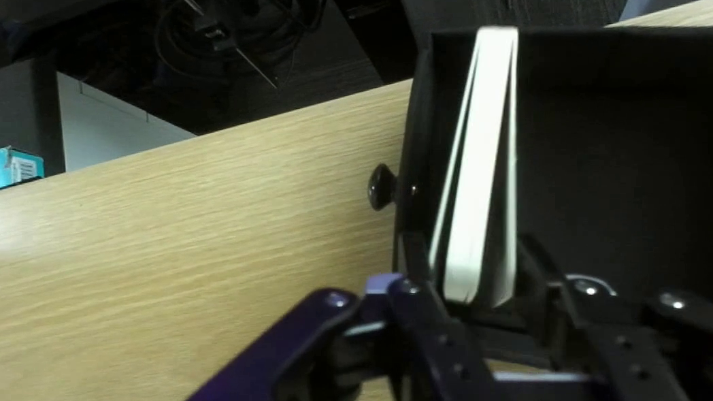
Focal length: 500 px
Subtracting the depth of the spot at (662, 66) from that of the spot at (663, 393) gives -13.7 cm.
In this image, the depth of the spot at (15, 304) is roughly 33.9 cm.
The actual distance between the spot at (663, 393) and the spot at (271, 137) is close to 25.7 cm.
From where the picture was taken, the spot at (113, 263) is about 32.2 cm away.
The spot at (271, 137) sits 30.4 cm from the camera.
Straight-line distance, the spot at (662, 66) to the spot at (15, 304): 40.1 cm.
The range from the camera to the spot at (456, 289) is 15.5 cm.
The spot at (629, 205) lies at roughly 23.7 cm from the camera.
